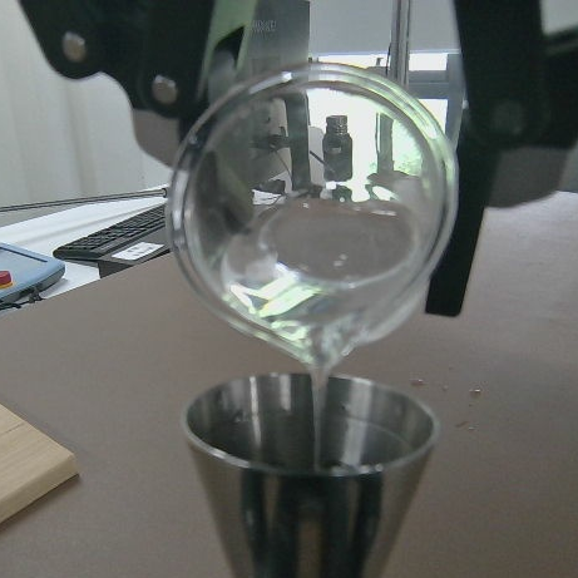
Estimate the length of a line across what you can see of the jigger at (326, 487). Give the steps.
Physical size ≈ 3.7 cm
Endpoints: (202, 487), (418, 487)
Apparent size = 418 − 202 = 216 px
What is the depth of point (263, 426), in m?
0.128
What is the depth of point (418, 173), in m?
0.103
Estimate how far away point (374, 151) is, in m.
0.106
